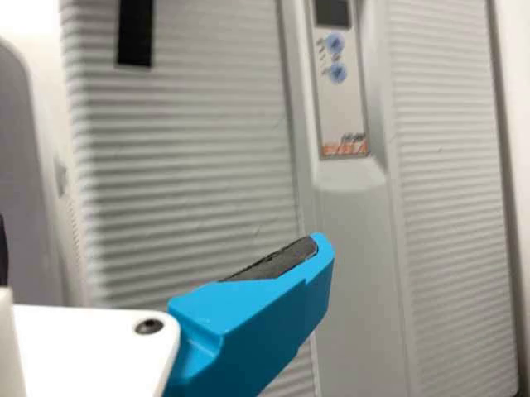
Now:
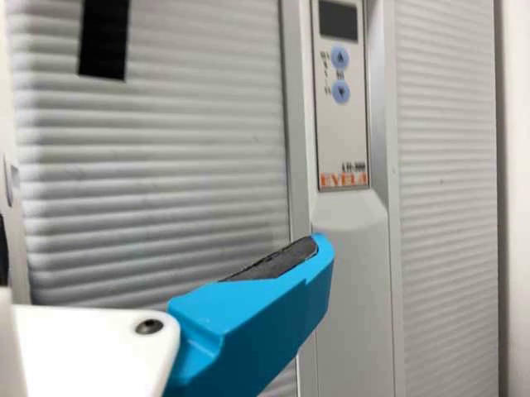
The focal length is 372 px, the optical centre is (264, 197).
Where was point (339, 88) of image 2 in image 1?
[337, 69]
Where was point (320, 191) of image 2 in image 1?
[322, 159]
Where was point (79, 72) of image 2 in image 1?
[118, 61]
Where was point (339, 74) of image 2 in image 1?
[335, 57]
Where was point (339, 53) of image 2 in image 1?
[333, 39]
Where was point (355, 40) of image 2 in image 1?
[348, 28]
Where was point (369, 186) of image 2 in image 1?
[368, 154]
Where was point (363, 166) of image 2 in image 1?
[361, 137]
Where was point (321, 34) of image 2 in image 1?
[317, 23]
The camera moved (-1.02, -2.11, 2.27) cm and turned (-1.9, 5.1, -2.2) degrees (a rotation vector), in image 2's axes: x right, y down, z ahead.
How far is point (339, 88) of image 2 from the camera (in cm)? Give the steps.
Same point in image 1: (337, 69)
Lens distortion: small
Corrected for the turn = (337, 69) rotated by (1.9, -5.1, 2.2) degrees = (309, 59)
Parallax in x = 309 - 339 = -30 px
Pixels from centre = 309 - 264 = 45 px
Depth = (focal length * move right - pixels from centre * move ahead) / parallax = (372 * (-1.02) - 45 * 2.27) / (-30) = (-379.44 - 102.15) / (-30) = -481.59 / (-30) = 16.1 cm
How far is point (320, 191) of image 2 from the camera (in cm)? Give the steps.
Same point in image 1: (322, 159)
Lens distortion: small
Corrected for the turn = (322, 159) rotated by (1.9, -5.1, 2.2) degrees = (290, 149)
Parallax in y = 149 - 191 = -42 px
Pixels from centre = 149 - 197 = -48 px
Depth = (focal length * move down - pixels from centre * move ahead) / parallax = (372 * (-2.11) - (-48) * 2.27) / (-42) = (-784.92 - (-108.96)) / (-42) = -675.96 / (-42) = 16.1 cm
